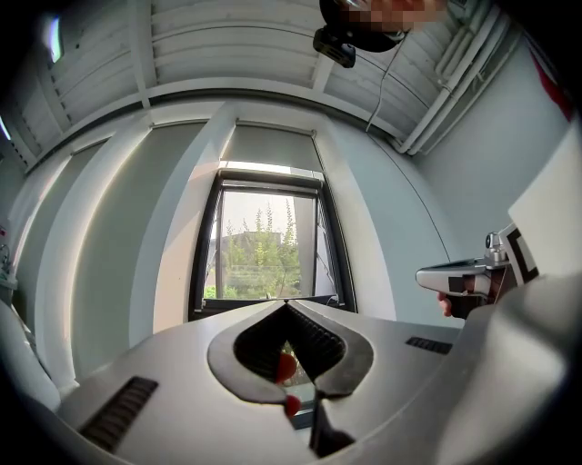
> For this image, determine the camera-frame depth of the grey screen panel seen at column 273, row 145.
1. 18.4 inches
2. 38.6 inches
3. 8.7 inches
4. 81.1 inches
2
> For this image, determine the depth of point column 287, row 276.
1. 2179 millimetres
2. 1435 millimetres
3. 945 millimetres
3
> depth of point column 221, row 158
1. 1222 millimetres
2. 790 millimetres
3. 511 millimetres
2
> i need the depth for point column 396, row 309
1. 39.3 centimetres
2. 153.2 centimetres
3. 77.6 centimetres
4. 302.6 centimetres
1
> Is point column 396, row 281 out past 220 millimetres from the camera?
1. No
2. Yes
2
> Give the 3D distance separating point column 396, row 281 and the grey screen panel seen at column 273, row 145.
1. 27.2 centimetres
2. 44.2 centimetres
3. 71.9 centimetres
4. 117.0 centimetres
4
